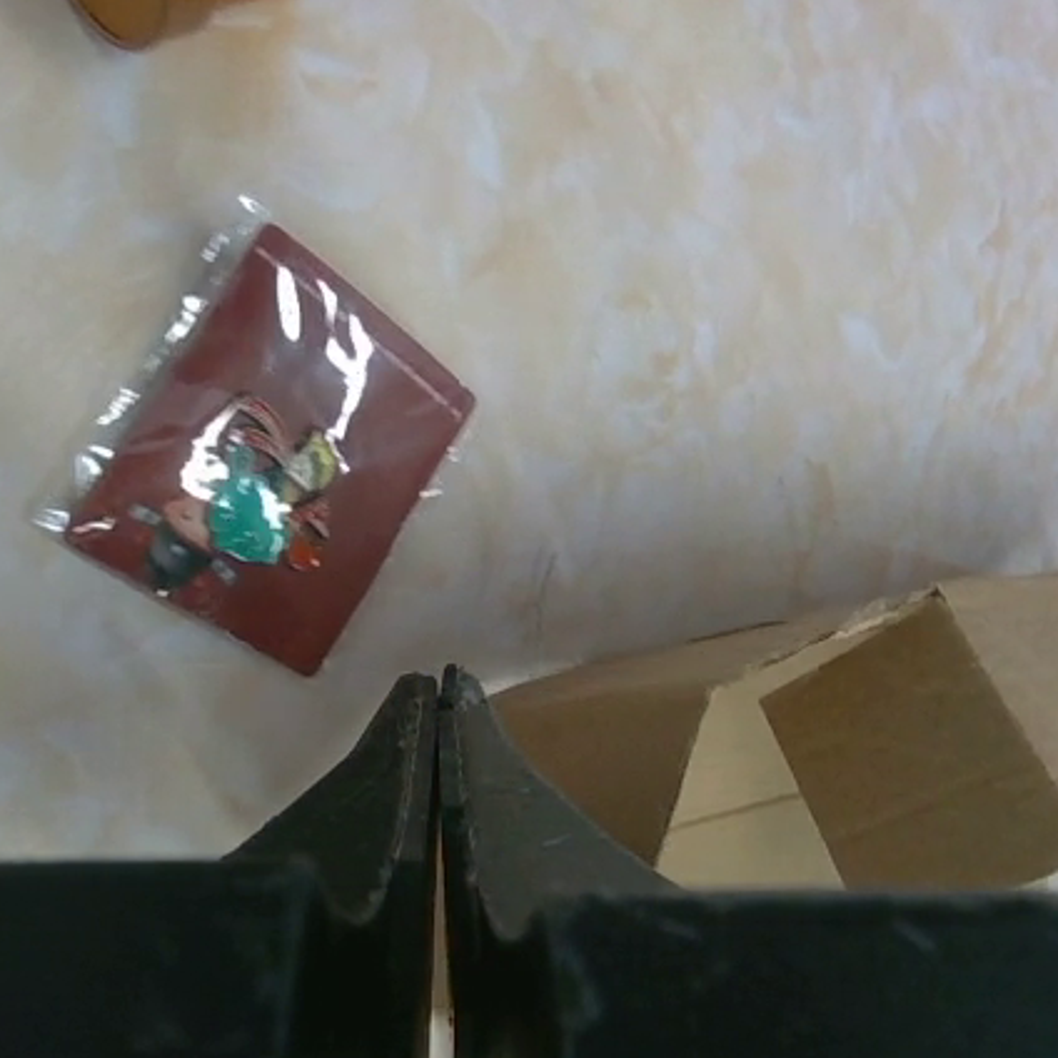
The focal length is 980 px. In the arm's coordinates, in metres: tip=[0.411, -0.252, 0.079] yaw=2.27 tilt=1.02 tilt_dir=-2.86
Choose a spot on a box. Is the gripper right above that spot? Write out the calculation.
Box: pixel (971, 734)
Going straight down, the gripper lands at: (283, 672)
Offset right in the picture: about 0.082 m
Offset up in the picture: about -0.009 m
Picture right, in the arm's axes = (cos(yaw), sin(yaw)) = (cos(2.27), sin(2.27)) = (-0.644, 0.765)
Picture up, in the arm's axes = (-sin(yaw), cos(yaw)) = (-0.765, -0.644)
Move = offset right * picture right + offset up * picture up = 0.082 * (-0.644, 0.765) + (-0.009) * (-0.765, -0.644) = (-0.046, 0.069) m
New position = tip + move = (0.411, -0.252) + (-0.046, 0.069) = (0.365, -0.183) m
Distance to move = sqrt((-0.046)^2 + 0.069^2) = 0.083 m
Lined up (within 0.02 m)? 0.083 >= 0.02, so no
